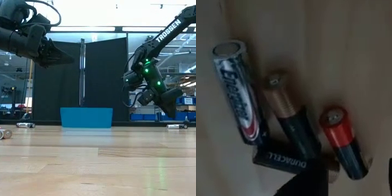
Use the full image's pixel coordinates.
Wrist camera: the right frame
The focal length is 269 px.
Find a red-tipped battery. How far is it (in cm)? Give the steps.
Position in the image: (344, 144)
Opposite edges: (333, 148), (355, 137)
Apparent size = √((355 - 333)² + (148 - 137)²) = 25 px
Actual size ≈ 1.2 cm
Depth = focal length · actual size / apparent size = 269 · 1.2 / 25 = 12.9 cm
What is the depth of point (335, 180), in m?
0.19
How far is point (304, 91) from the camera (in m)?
0.13
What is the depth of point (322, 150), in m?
0.16
